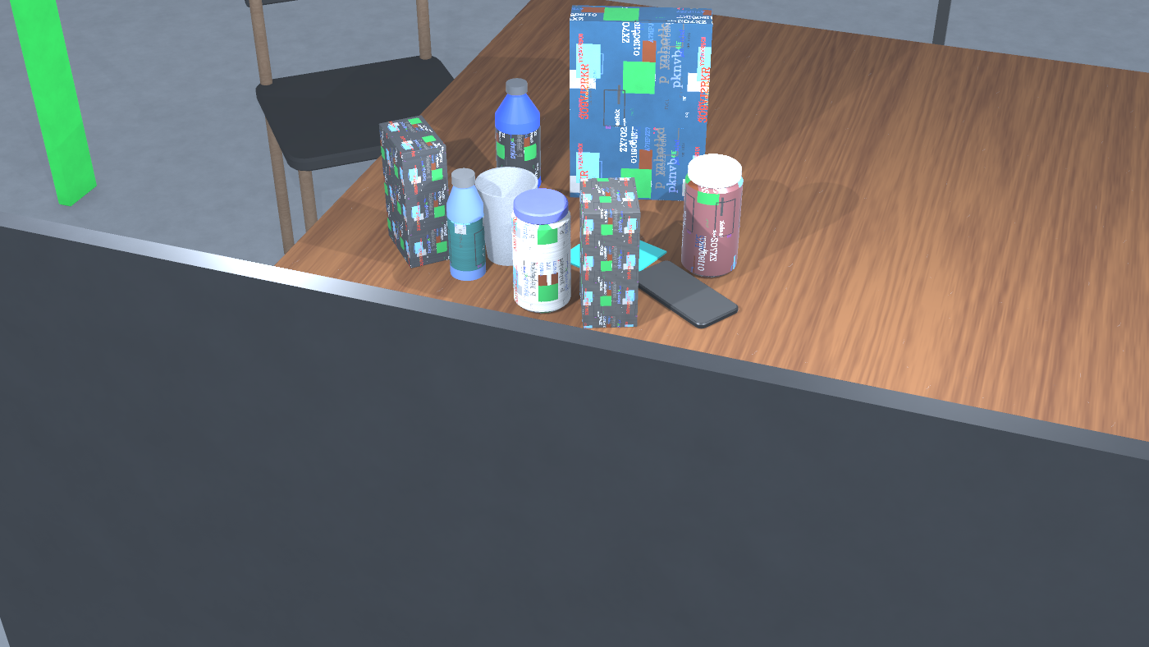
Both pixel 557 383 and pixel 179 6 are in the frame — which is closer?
pixel 557 383

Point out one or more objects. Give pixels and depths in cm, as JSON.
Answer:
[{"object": "box", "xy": [415, 190], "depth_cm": 183.7}, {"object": "jar", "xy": [711, 215], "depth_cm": 182.1}]

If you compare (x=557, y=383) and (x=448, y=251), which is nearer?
(x=557, y=383)

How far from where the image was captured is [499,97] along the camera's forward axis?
2.33 metres

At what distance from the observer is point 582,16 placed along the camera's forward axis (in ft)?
6.27

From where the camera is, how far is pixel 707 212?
181.9 centimetres

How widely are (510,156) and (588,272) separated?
35.9 cm

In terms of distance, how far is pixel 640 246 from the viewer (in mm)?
1940

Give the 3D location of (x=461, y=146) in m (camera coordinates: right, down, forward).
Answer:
(-0.174, -0.273, 2.185)

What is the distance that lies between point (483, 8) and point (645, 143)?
292.0 centimetres

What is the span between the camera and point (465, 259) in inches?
73.06

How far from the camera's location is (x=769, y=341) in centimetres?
176.2

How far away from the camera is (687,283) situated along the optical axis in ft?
6.08

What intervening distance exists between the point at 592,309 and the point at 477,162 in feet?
1.54

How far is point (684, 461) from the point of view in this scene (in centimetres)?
106.1

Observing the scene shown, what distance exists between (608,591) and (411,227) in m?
0.82

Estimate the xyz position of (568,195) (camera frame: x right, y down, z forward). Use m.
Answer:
(-0.009, -0.187, 2.062)

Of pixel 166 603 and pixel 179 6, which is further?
pixel 179 6
